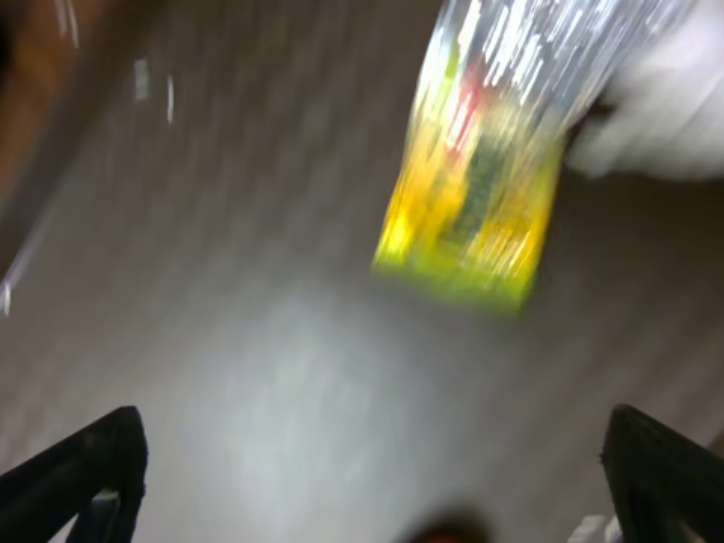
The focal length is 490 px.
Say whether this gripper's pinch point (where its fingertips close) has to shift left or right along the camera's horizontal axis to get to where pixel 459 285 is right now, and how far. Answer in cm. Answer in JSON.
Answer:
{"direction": "right", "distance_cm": 3.3}

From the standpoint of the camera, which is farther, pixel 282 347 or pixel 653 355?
pixel 282 347

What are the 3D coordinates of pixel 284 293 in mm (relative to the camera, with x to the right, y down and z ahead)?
(-32, 9, 204)

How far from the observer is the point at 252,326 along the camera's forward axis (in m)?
0.209

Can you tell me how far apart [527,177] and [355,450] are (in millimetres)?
127

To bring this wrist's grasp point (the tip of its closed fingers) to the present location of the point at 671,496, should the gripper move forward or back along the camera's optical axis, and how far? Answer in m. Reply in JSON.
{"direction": "back", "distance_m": 0.019}

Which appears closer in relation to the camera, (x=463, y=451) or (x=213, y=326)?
(x=463, y=451)

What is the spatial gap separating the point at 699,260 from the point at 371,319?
0.121m

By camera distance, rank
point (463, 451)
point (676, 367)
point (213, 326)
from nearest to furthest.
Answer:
point (676, 367) → point (463, 451) → point (213, 326)

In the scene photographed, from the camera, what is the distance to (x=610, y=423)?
0.564ft

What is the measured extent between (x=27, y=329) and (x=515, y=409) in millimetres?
224

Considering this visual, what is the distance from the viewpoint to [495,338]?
185 mm

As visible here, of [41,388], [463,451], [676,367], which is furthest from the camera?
[41,388]

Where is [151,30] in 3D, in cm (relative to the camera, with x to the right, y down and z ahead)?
(-8.9, -10.2, 20.9)

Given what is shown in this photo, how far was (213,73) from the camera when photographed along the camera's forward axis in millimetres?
204

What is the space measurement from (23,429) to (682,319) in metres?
0.293

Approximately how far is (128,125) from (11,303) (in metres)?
0.105

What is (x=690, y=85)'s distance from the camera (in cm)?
13.2

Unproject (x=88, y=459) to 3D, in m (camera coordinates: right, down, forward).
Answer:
(-0.043, 0.030, 0.079)

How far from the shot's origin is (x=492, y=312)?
0.184 metres

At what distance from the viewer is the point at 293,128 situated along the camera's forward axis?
0.198 m

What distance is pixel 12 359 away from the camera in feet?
0.785

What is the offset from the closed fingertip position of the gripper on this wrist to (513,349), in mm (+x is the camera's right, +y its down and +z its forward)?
(54, -5, 89)

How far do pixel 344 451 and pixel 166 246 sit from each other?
0.381ft

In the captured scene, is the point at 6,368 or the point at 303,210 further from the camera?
the point at 6,368

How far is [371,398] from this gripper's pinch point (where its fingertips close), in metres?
0.105

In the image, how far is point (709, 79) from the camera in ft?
0.426
